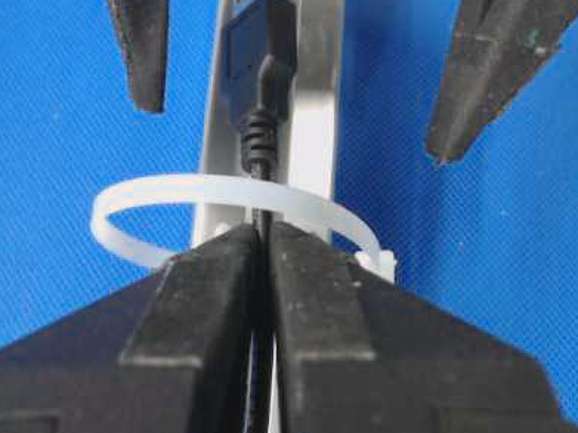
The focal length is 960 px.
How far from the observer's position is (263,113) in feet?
0.495

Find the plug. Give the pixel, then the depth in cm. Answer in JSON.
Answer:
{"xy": [253, 24], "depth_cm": 16.1}

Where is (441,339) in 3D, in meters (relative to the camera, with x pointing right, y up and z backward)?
(0.016, -0.013, -0.102)

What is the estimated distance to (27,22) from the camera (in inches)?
9.87

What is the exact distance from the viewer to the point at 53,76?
0.244 meters

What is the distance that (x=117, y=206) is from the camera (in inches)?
5.96

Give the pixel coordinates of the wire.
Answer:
(262, 229)

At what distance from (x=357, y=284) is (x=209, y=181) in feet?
0.116

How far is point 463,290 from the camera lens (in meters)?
0.230

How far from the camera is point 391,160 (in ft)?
0.799

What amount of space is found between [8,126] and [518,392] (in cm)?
17.8

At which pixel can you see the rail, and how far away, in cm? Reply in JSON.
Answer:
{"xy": [312, 62], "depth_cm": 21.6}

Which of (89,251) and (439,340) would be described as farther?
(89,251)

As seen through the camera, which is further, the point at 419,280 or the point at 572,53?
the point at 572,53

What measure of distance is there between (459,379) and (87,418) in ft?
0.114

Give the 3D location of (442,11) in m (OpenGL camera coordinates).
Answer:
(0.042, 0.057, -0.265)

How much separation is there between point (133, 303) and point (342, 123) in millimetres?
140

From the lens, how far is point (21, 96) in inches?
9.49

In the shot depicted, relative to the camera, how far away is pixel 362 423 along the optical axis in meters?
0.083
